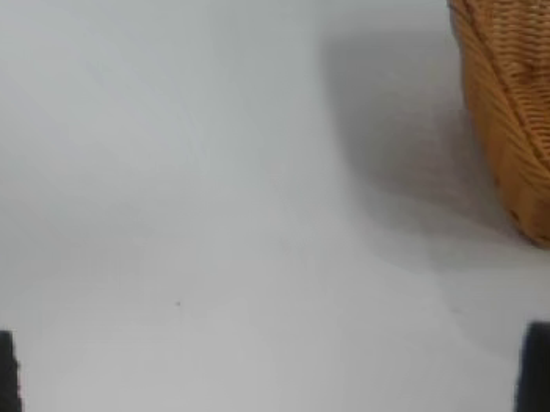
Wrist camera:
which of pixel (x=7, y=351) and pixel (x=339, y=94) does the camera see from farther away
pixel (x=339, y=94)
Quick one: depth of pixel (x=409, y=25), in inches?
23 inches
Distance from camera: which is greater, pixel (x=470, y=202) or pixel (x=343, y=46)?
pixel (x=343, y=46)
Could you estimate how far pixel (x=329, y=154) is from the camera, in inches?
20 inches
